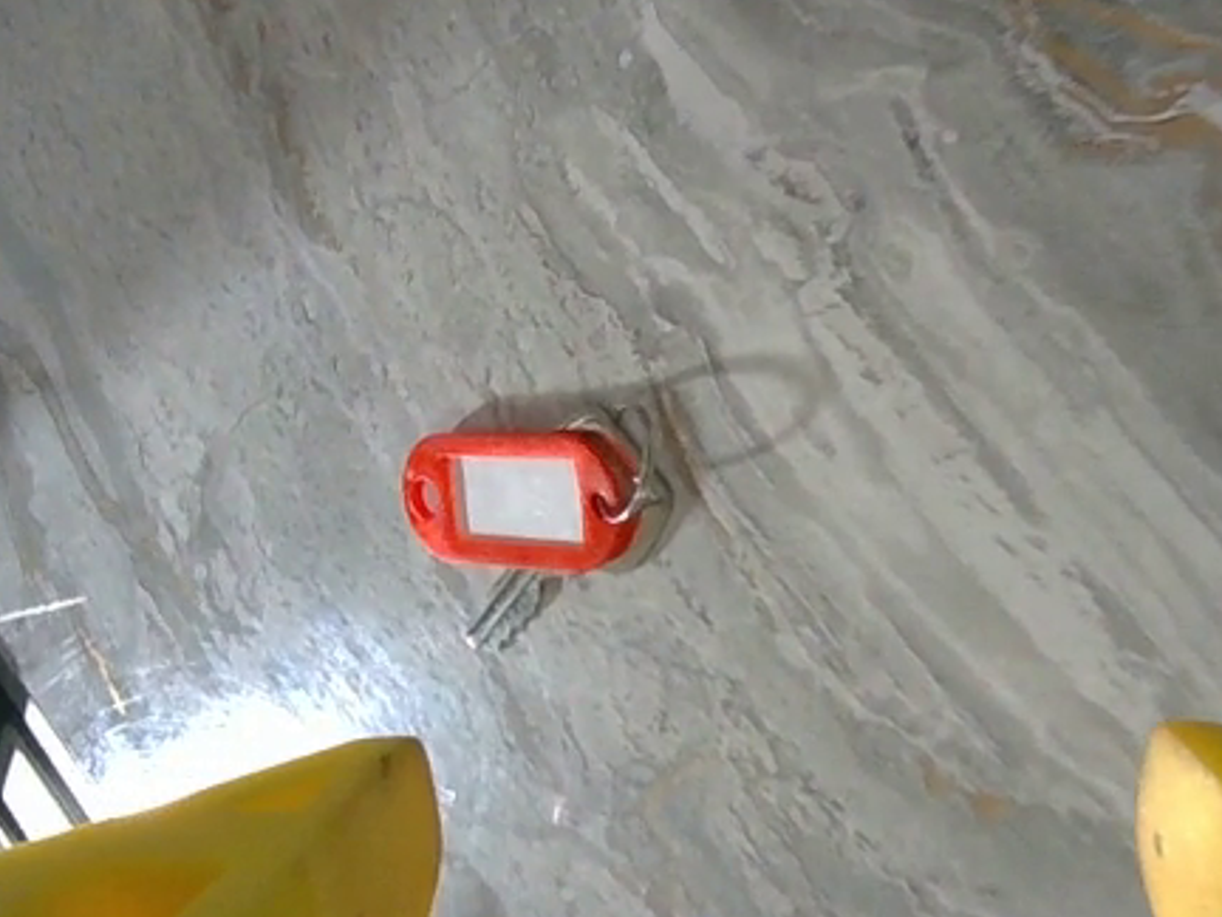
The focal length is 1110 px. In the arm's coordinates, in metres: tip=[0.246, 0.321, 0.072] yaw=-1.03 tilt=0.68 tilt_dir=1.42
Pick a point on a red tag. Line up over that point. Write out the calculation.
Red tag: at (519, 499)
Spot straight below the gripper: (1013, 630)
Gap right in the picture ≈ -0.081 m
Gap up in the picture ≈ 0.013 m
Picture right, in the arm's axes = (cos(yaw), sin(yaw)) = (cos(-1.03), sin(-1.03)) = (0.515, -0.857)
Picture up, in the arm's axes = (-sin(yaw), cos(yaw)) = (0.857, 0.515)
Move = gap right × picture right + gap up × picture up = -0.081 × (0.515, -0.857) + 0.013 × (0.857, 0.515) = (-0.031, 0.076) m
Target = tip + move = (0.246, 0.321) + (-0.031, 0.076) = (0.215, 0.397) m
Length of the move = √((-0.031)² + 0.076²) = 0.082 m
Already lined up (within 0.02 m)? 0.082 ≥ 0.02, so no
